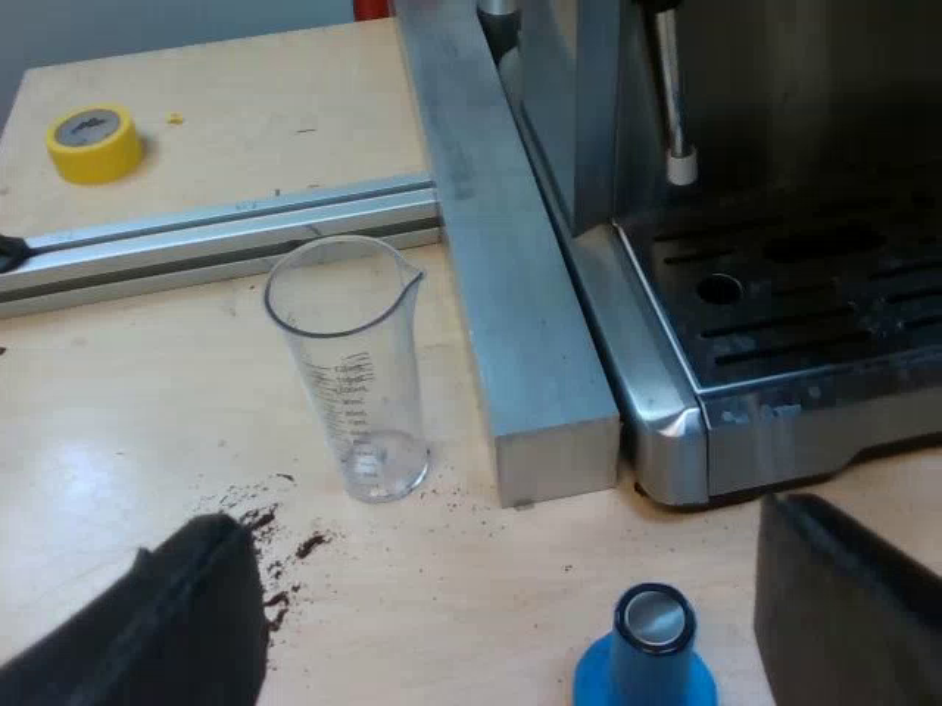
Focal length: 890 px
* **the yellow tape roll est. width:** 0.05 metres
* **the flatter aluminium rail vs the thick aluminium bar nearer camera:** the thick aluminium bar
